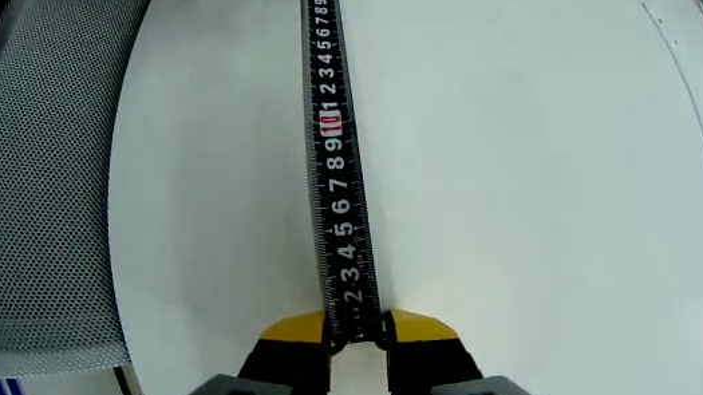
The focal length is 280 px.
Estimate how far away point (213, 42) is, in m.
0.163
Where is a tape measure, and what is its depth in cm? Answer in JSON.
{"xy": [338, 201], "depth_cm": 12.3}
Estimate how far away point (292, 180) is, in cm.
14.1
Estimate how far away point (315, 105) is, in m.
0.132
